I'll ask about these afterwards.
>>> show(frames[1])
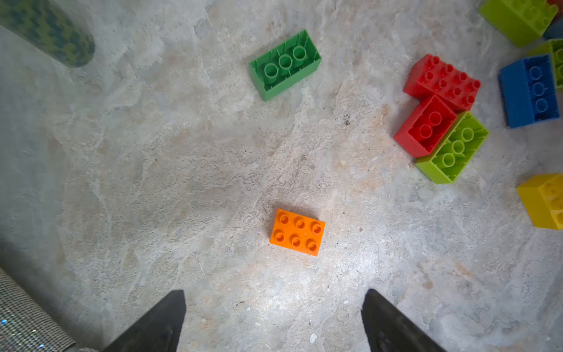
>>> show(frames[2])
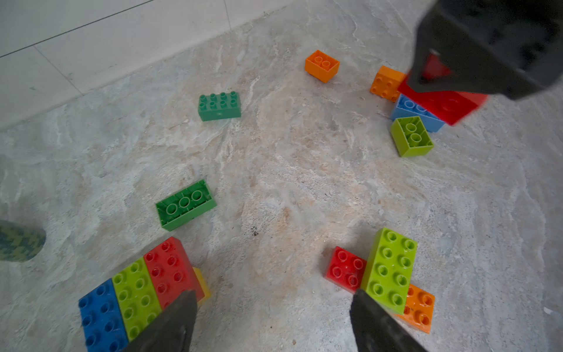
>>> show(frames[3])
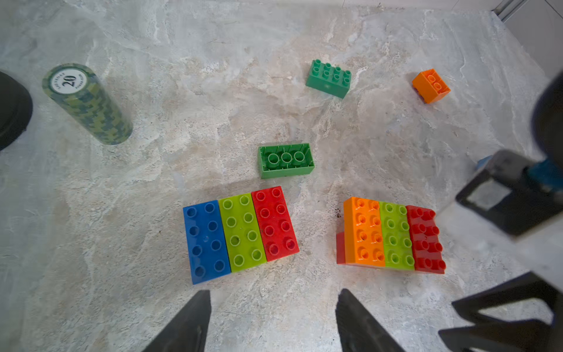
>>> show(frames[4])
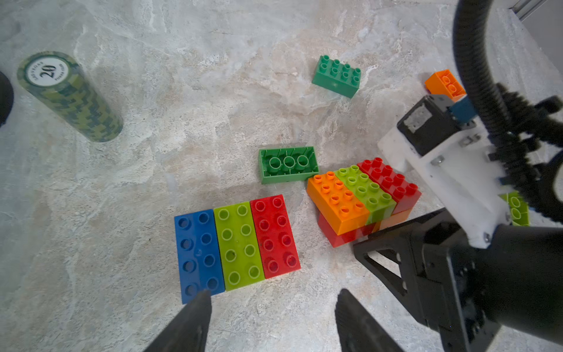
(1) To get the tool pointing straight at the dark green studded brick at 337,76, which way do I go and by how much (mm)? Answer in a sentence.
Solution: For the TCP to aim directly at the dark green studded brick at 337,76, the required in-plane correction is 86 mm right and 89 mm up.
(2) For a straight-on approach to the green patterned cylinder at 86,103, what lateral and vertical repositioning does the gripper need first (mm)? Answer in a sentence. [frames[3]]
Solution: Lining up the fingers on the green patterned cylinder at 86,103 means moving them 165 mm left and 69 mm up.
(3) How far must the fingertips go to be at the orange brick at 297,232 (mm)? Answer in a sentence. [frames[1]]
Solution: The gap between the jaw tips and the orange brick at 297,232 is about 92 mm.
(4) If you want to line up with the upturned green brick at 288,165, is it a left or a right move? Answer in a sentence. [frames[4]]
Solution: Aligning the TCP with the upturned green brick at 288,165 requires a shift to the right.
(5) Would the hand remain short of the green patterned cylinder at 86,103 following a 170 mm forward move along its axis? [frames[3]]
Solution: No
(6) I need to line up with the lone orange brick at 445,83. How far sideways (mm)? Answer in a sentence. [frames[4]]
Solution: Seen from the wrist camera, the lone orange brick at 445,83 is offset from the fingertips by 259 mm right.
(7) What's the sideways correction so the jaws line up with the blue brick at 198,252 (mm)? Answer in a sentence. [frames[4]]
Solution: Lining my fingers up with the blue brick at 198,252 takes a sideways move of 59 mm left.
